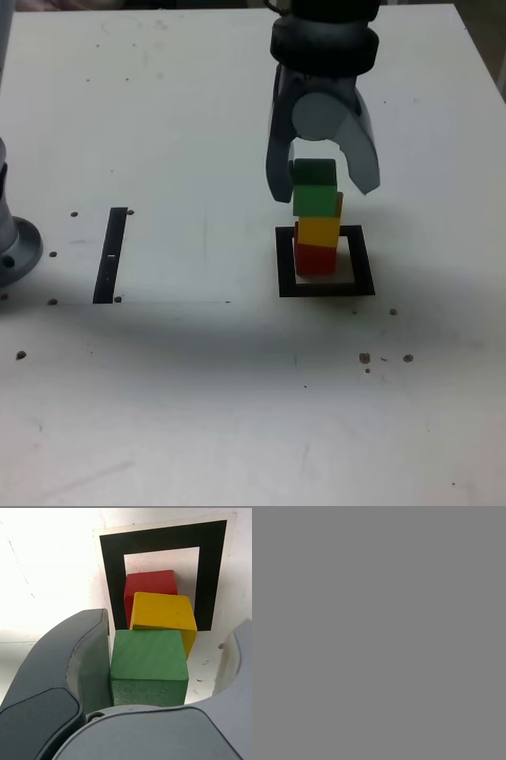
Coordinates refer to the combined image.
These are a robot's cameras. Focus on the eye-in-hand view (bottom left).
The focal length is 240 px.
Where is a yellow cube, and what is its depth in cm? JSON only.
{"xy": [164, 612], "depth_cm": 15.6}
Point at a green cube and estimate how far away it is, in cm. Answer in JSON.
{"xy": [148, 663], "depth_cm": 12.4}
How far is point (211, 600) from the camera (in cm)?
21.8
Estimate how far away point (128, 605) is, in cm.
19.1
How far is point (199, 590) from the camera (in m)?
0.213
